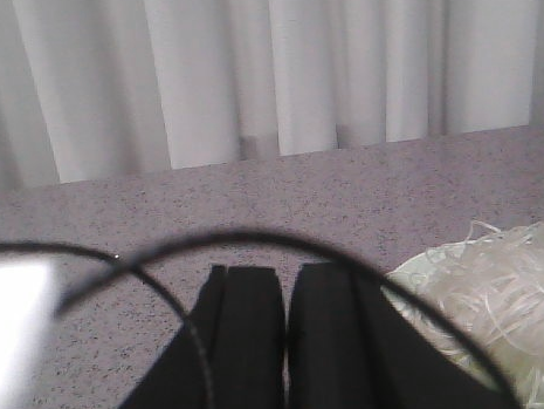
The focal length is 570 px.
Input: is the spot at (312, 382) further away than 0.05 m from cam
True or false?
Output: True.
Input: depth check: the spot at (348, 225) beyond the spot at (421, 48)? True or false?
Output: False.
Input: The spot at (305, 77) and the spot at (270, 247): distance? Round it.
Output: 0.24 m.
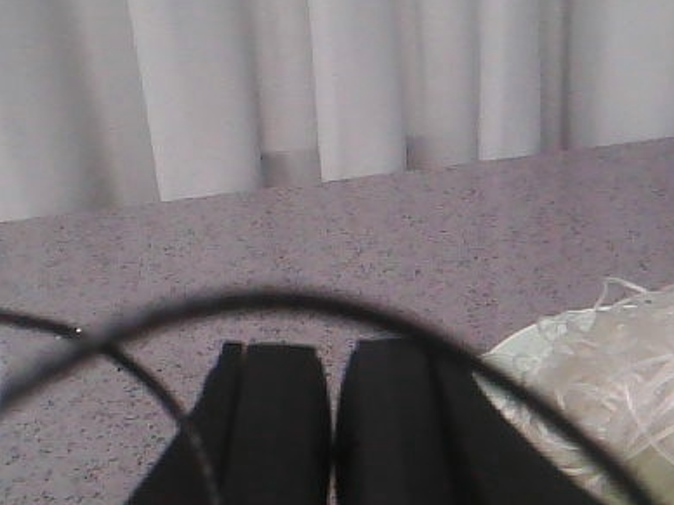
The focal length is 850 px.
Input: is the spot at (85, 372) further away than 0.6 m from cam
True or false?
Output: False.
Input: depth check: the spot at (198, 200) beyond the spot at (61, 282)? True or false?
Output: True.
Input: The spot at (454, 35) and the spot at (85, 372): distance? Round it.
Output: 0.38 m.
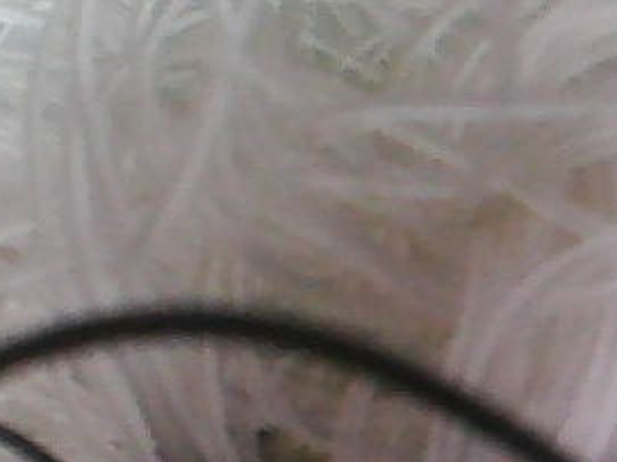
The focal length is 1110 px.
Input: is the spot at (488, 235) further away than 0.2 m from cam
True or false?
Output: False.
Input: The spot at (392, 297) and the spot at (583, 294): distance? Round it.
Output: 0.02 m.
